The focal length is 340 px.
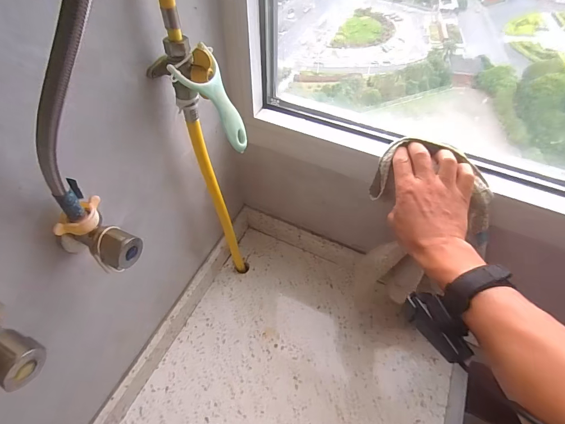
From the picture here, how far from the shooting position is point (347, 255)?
681 millimetres

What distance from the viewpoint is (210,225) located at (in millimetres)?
608

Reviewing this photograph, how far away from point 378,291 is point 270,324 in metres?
0.214

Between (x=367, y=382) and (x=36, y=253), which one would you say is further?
(x=367, y=382)

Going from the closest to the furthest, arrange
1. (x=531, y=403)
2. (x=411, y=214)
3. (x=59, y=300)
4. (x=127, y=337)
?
(x=531, y=403) → (x=59, y=300) → (x=411, y=214) → (x=127, y=337)

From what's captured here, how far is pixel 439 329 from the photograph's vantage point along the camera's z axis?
0.366m

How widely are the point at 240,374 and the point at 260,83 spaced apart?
0.468 meters

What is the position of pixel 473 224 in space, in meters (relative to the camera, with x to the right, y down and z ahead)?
(0.256, 0.015, 0.469)

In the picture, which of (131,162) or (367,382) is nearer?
(131,162)

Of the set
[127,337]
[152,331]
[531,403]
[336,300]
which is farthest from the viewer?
[336,300]

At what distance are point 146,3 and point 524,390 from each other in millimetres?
473

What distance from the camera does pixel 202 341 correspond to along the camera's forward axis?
2.004 feet

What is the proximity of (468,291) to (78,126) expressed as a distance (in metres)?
0.394

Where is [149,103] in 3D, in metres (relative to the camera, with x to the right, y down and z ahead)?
(-0.148, -0.121, 0.367)

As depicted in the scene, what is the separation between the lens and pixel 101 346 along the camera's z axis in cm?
46.1

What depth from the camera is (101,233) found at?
12.63 inches

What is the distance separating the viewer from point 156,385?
56.4cm

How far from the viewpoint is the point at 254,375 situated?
57.9cm

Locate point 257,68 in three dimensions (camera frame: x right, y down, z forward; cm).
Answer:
(-3.7, -21.2, 48.7)

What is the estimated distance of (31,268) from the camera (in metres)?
0.313

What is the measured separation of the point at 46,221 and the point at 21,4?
179 millimetres

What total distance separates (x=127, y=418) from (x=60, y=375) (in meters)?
0.175

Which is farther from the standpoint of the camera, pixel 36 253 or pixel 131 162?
pixel 131 162
